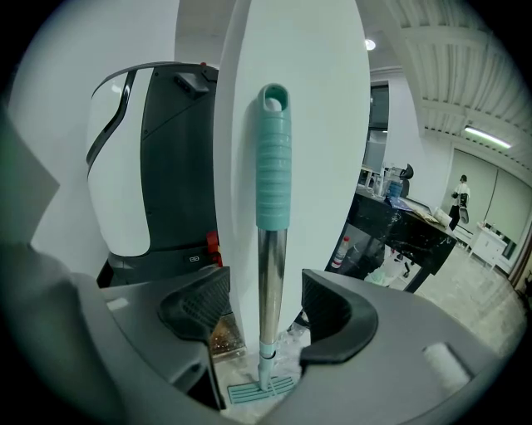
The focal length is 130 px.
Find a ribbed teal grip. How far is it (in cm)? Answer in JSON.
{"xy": [274, 145], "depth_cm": 6.3}
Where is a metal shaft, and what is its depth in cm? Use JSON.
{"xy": [272, 241], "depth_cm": 7.5}
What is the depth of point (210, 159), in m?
0.46
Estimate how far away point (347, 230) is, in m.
0.67
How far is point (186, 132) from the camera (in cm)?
37.2
